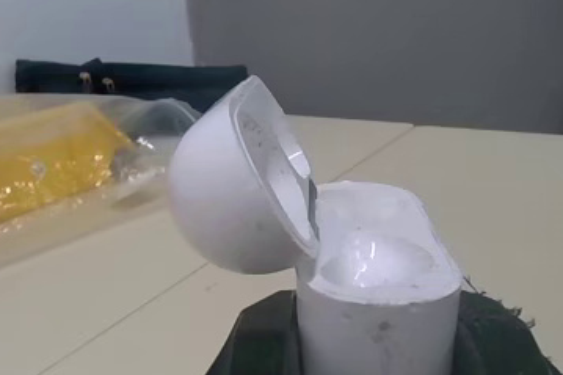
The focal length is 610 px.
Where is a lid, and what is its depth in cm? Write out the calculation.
Location: (240, 173)
Opposite edges: (205, 115), (280, 271)
Apparent span = √((280 - 205)² + (271 - 115)²) = 173 px
True span ≈ 2.2 cm
Depth = focal length · true span / apparent span = 610 · 2.2 / 173 = 7.8 cm
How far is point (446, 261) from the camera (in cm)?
7.7
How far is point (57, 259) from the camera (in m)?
0.425
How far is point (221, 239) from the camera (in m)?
0.077
